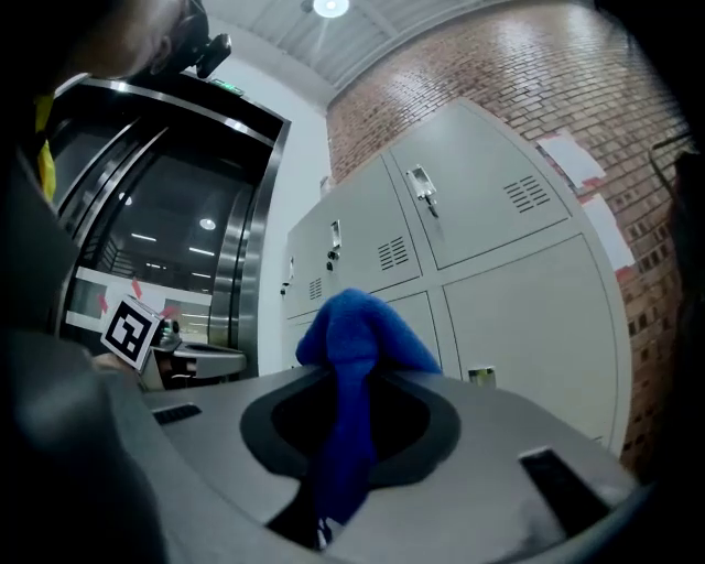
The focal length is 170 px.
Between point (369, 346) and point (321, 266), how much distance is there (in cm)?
47.7

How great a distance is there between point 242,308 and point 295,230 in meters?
0.42

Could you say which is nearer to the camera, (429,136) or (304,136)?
(429,136)

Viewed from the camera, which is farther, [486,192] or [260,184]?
[260,184]

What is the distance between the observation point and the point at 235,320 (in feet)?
2.21

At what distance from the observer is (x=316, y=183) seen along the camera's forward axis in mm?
1238

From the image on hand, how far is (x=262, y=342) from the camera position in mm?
584

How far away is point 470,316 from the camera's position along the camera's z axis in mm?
234

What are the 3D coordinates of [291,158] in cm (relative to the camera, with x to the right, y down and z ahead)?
(-49.4, -96.3, 111.0)

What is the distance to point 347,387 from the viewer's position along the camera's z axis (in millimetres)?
84

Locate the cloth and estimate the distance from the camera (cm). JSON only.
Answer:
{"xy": [357, 331], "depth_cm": 8.9}

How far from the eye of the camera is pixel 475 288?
0.779 feet

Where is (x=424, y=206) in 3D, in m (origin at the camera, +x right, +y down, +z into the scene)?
(0.154, -0.157, 0.328)

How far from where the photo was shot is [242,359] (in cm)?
20.3

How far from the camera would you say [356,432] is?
0.256 feet

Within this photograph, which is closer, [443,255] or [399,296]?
[443,255]

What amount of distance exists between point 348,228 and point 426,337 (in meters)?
0.36

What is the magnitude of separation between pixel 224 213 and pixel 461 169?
1.14 meters
